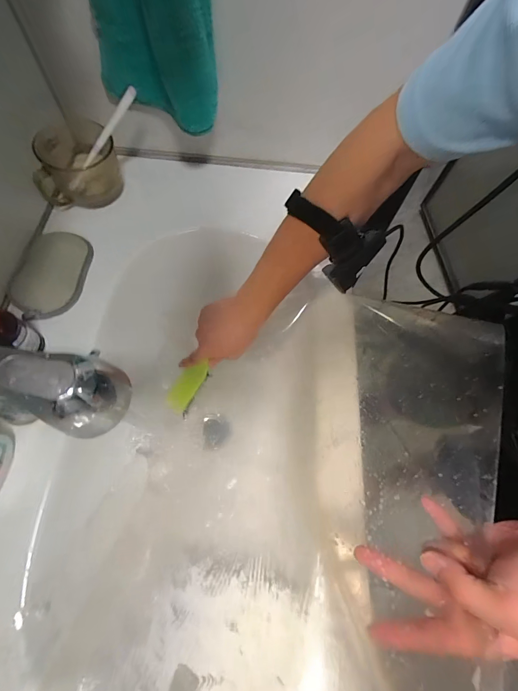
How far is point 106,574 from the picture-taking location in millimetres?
364

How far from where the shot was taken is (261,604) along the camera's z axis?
0.348 metres

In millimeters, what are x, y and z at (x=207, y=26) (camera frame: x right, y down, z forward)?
(-60, -373, 368)

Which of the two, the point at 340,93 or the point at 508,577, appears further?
the point at 340,93

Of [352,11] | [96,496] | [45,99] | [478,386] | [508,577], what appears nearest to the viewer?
[508,577]

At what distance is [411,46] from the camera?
1.326 feet

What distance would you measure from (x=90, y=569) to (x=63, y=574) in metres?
0.027

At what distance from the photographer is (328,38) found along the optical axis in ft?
1.153

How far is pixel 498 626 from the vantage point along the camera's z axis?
0.197 m

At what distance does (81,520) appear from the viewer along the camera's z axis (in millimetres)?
387

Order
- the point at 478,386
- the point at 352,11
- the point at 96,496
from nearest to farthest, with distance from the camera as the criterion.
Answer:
the point at 478,386
the point at 352,11
the point at 96,496

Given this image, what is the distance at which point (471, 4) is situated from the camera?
0.353 meters

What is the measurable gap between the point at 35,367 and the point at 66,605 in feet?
1.000

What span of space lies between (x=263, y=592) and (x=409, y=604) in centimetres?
18.9

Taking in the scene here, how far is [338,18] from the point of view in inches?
12.97

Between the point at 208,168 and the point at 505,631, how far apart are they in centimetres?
66.4

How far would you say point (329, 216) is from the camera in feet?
1.024

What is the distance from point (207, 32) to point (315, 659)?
0.688 metres

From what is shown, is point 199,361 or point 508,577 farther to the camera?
point 199,361

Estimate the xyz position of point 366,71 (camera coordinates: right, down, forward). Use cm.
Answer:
(14.4, -36.7, 42.0)

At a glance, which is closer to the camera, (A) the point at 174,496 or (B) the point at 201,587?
(B) the point at 201,587

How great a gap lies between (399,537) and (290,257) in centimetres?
27.7

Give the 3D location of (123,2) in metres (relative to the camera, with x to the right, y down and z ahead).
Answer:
(-0.163, -0.411, 0.376)
